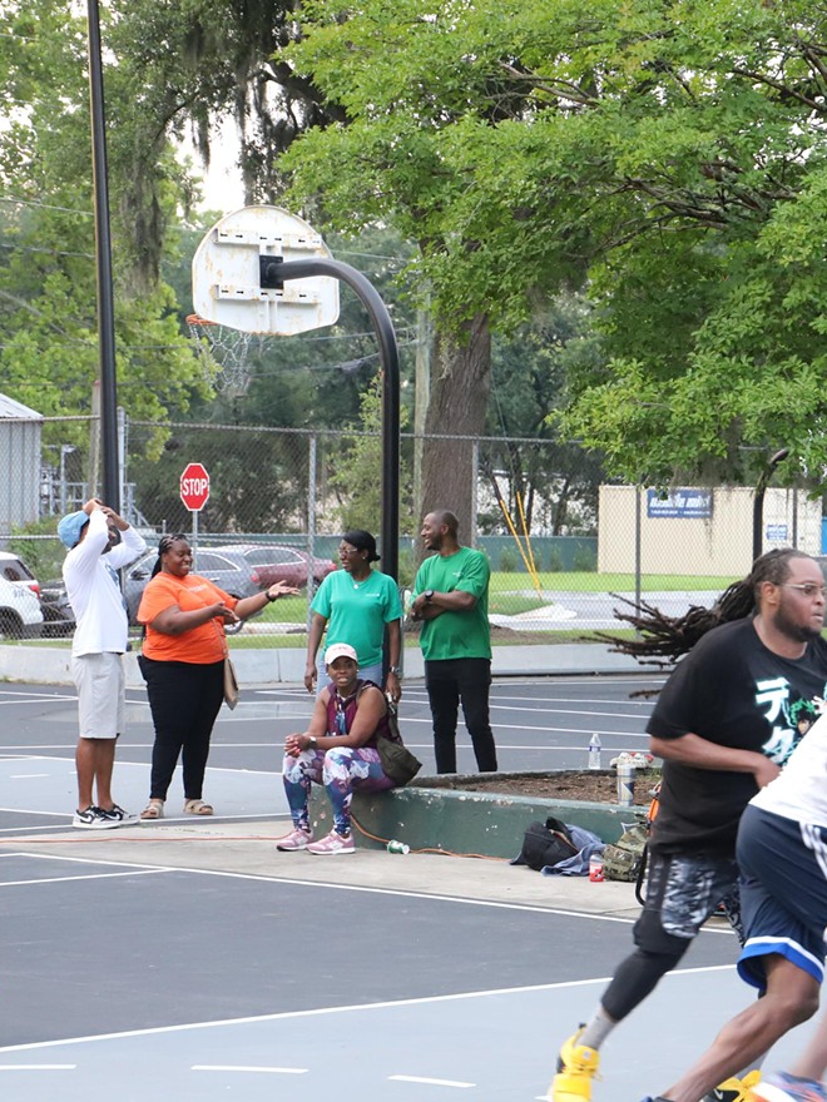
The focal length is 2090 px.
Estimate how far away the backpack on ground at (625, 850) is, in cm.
1156.2
